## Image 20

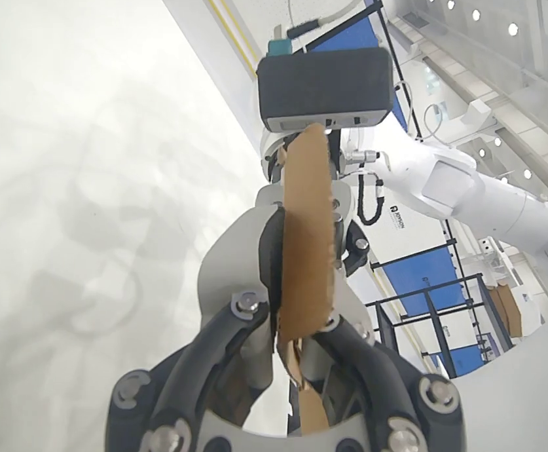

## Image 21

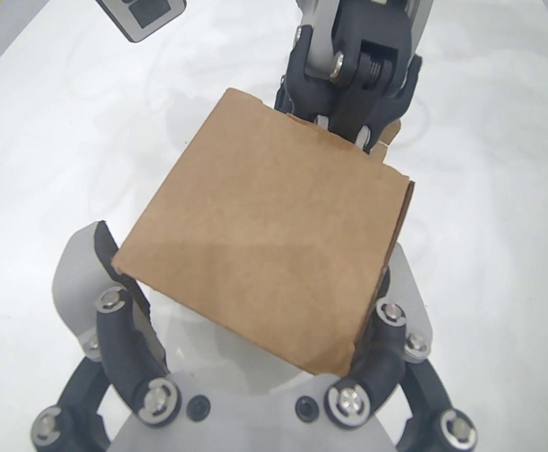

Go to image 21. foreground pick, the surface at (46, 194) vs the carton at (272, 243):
the carton at (272, 243)
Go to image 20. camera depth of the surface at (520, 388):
38 centimeters
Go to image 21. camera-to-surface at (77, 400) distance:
6 centimeters
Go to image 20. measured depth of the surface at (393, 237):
390 centimeters
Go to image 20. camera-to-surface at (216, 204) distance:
47 centimeters
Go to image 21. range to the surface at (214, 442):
5 centimeters
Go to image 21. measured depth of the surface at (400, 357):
7 centimeters
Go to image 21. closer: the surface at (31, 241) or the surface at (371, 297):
the surface at (371, 297)
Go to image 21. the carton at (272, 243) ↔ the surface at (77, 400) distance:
7 centimeters
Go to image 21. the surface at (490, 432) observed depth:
14 centimeters
